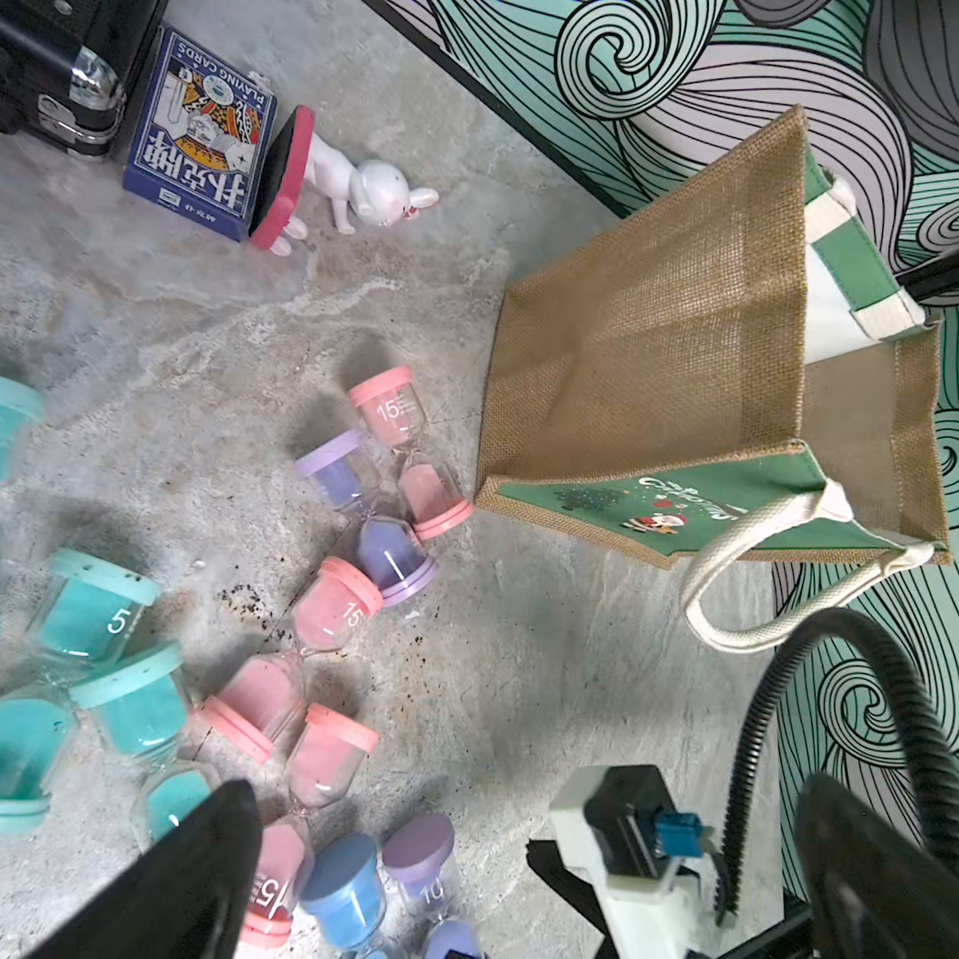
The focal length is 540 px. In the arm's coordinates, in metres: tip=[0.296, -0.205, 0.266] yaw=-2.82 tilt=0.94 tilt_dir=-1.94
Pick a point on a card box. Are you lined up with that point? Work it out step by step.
Card box: pixel (200, 137)
Where the gripper would land, going straight down: (203, 672)
Offset right in the picture ≈ -0.035 m
Offset up in the picture ≈ 0.270 m
Picture right, in the arm's axes = (cos(yaw), sin(yaw)) = (cos(-2.82), sin(-2.82)) = (-0.949, -0.316)
Picture up, in the arm's axes = (-sin(yaw), cos(yaw)) = (0.316, -0.949)
Move = offset right * picture right + offset up * picture up = -0.035 * (-0.949, -0.316) + 0.270 * (0.316, -0.949) = (0.119, -0.245) m
New position = tip + move = (0.296, -0.205) + (0.119, -0.245) = (0.415, -0.450) m
Length of the move = sqrt(0.119^2 + (-0.245)^2) = 0.272 m
Lined up (within 0.02 m)? 0.272 >= 0.02, so no
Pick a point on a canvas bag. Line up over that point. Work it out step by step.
Canvas bag: pixel (667, 366)
Where the gripper would land, going straight down: (203, 672)
Offset right in the picture ≈ 0.181 m
Offset up in the picture ≈ 0.156 m
Picture right, in the arm's axes = (cos(yaw), sin(yaw)) = (cos(-2.82), sin(-2.82)) = (-0.949, -0.316)
Picture up, in the arm's axes = (-sin(yaw), cos(yaw)) = (0.316, -0.949)
Move = offset right * picture right + offset up * picture up = 0.181 * (-0.949, -0.316) + 0.156 * (0.316, -0.949) = (-0.122, -0.205) m
New position = tip + move = (0.296, -0.205) + (-0.122, -0.205) = (0.174, -0.410) m
Length of the move = sqrt((-0.122)^2 + (-0.205)^2) = 0.239 m
Lined up before moving (within 0.02 m)? 0.239 >= 0.02, so no
